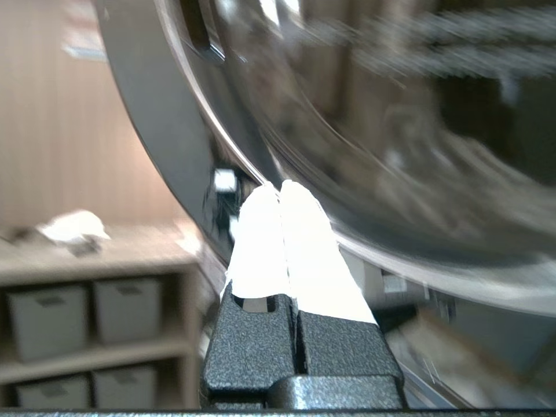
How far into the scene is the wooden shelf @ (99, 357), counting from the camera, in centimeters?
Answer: About 139.5 centimeters
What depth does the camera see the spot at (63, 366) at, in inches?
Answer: About 52.3 inches
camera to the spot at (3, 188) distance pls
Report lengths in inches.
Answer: About 61.3 inches
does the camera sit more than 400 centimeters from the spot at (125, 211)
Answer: No
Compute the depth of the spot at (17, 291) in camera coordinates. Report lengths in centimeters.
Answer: About 126.0 centimeters
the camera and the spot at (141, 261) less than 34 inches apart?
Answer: No
